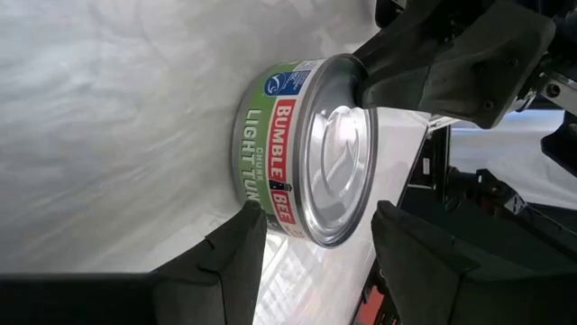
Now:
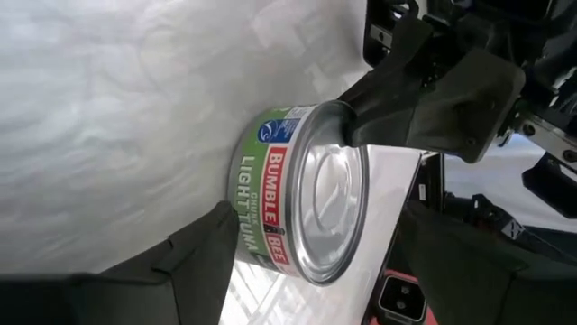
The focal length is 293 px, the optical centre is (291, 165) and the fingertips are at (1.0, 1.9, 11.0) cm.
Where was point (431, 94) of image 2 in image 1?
[448, 51]
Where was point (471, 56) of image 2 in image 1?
[493, 10]
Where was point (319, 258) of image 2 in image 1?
[326, 220]
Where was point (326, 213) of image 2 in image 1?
[334, 175]
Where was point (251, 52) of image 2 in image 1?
[255, 5]
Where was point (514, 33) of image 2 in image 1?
out of view
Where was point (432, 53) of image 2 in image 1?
[450, 12]
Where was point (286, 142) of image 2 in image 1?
[295, 94]
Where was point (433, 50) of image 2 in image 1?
[451, 7]
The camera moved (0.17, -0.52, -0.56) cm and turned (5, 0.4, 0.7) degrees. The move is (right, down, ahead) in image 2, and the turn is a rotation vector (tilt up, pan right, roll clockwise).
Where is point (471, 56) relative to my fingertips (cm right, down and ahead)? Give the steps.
Match in image 1: (493, 10)
Lens distortion: small, but there's too little parallax to triangulate reliably
Depth ≈ 13.6 cm
Right of the camera ≈ 8.5 cm
Down from the camera ≈ -5.1 cm
Offset = (right, down, depth) − fingertips = (8.5, -5.1, 13.6) − (1.0, 1.9, 11.0) = (7.5, -7.0, 2.6) cm
Would closing now pinch that exact spot? no
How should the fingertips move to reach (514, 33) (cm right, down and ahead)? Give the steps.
Match in image 1: out of view, so can't triangulate
Depth ≈ 14.3 cm
Right of the camera ≈ 11.1 cm
Down from the camera ≈ -6.5 cm
Offset = (right, down, depth) − fingertips = (11.1, -6.5, 14.3) − (1.0, 1.9, 11.0) = (10.1, -8.4, 3.3) cm
Would closing now pinch that exact spot? no
